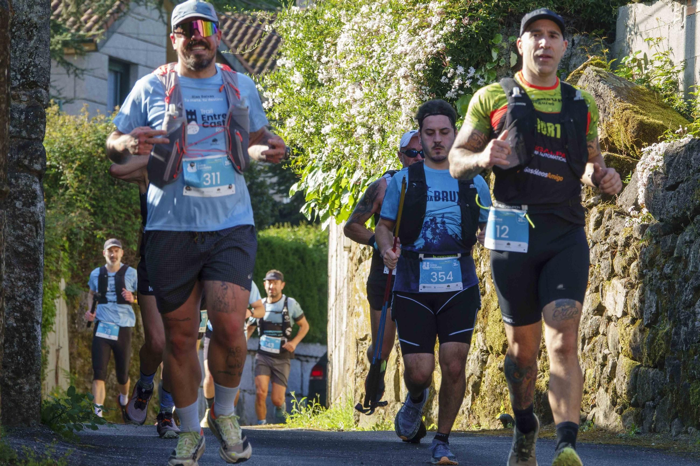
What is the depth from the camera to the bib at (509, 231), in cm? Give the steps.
Edge pixels: (509, 206), (509, 251)
Actual size across the view ~ 16.7 cm
Size in the image = 251 - 206 = 45 px
Focal length ~ 4600 px
Depth = focal length * actual size / size in the image = 4600 * 16.7 / 45 = 1707.1 cm
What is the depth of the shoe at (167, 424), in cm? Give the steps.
Edge pixels: (167, 411), (167, 438)
Actual size across the view ~ 13.0 cm
Size in the image = 438 - 411 = 27 px
Depth = focal length * actual size / size in the image = 4600 * 13.0 / 27 = 2214.8 cm
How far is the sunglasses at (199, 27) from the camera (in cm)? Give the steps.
Edge pixels: (173, 29), (218, 28)
Actual size across the view ~ 17.0 cm
Size in the image = sqrt((218 - 173)**2 + (29 - 28)**2) = 45 px
Depth = focal length * actual size / size in the image = 4600 * 17.0 / 45 = 1737.8 cm
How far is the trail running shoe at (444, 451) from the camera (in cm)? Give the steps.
Edge pixels: (430, 461), (457, 461)
Actual size across the view ~ 12.7 cm
Size in the image = 457 - 430 = 27 px
Depth = focal length * actual size / size in the image = 4600 * 12.7 / 27 = 2163.7 cm
